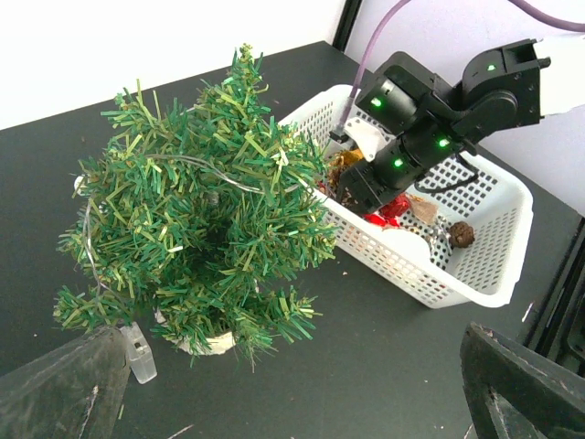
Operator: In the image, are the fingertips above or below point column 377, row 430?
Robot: Above.
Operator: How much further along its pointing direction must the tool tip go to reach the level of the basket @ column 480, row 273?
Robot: 30 cm.
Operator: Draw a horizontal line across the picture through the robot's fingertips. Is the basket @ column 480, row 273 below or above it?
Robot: Above.
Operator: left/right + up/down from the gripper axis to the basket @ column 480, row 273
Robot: Right by 22 cm, down by 18 cm.
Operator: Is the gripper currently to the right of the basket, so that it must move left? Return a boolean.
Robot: False
